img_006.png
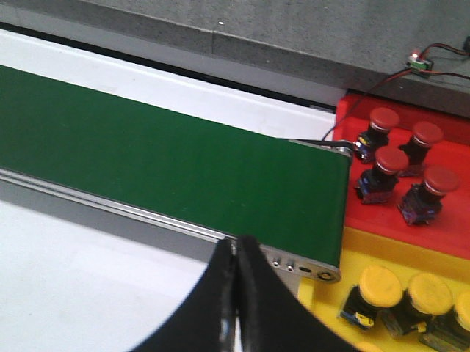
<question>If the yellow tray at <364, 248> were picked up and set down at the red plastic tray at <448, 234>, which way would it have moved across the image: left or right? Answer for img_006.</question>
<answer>Right.</answer>
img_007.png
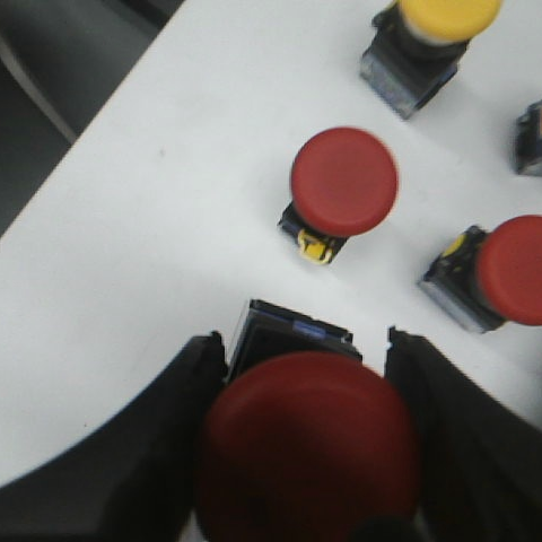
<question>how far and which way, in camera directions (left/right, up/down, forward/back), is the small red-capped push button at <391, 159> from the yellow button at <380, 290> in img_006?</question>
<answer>5.5cm to the right, then 11.5cm up, then 10.5cm forward.</answer>
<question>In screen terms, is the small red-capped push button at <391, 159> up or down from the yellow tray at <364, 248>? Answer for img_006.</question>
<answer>Up.</answer>
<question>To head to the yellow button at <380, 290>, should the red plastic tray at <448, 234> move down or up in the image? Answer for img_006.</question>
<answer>Down.</answer>
